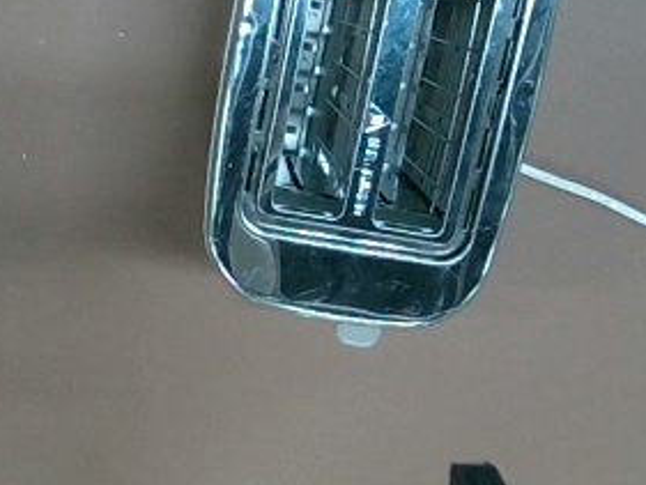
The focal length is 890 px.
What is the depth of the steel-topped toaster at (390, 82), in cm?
44.5
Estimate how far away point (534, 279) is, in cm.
64.7
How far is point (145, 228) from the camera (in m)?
0.632
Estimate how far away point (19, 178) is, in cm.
62.3
